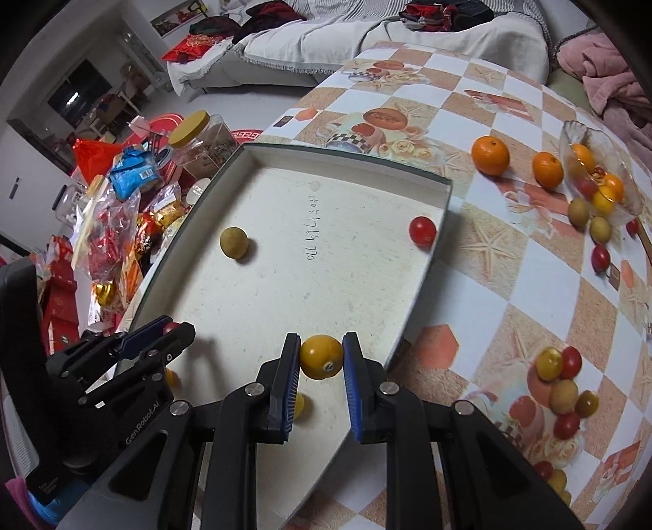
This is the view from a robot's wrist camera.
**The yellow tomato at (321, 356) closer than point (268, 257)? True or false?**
true

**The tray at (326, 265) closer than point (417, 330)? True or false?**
false

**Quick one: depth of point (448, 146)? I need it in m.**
About 0.202 meters from the camera.

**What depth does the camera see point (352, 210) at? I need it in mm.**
I'd estimate 200 millimeters.

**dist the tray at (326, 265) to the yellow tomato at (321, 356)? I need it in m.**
Roughly 0.094 meters in a straight line.

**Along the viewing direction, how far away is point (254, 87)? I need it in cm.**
Close to 151.0 centimeters.

